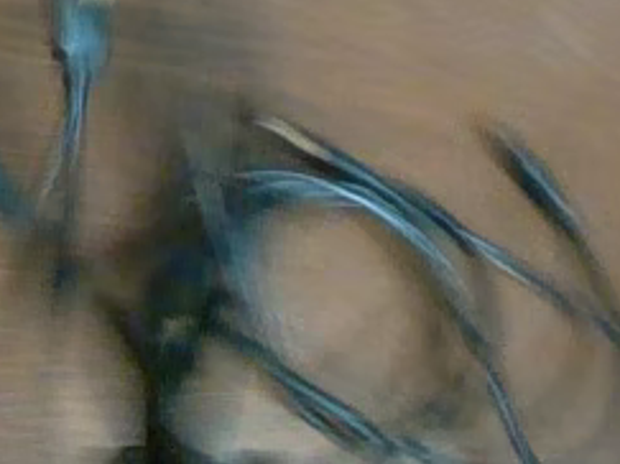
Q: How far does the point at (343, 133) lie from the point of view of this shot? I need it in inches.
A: 13.4 in.
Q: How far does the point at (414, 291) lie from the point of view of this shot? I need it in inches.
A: 13.7 in.
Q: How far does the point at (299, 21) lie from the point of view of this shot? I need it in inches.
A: 13.2 in.
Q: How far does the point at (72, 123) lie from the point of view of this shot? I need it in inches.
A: 10.9 in.
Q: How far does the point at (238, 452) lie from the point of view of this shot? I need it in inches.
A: 11.3 in.
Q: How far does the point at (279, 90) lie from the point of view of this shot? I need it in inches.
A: 12.8 in.
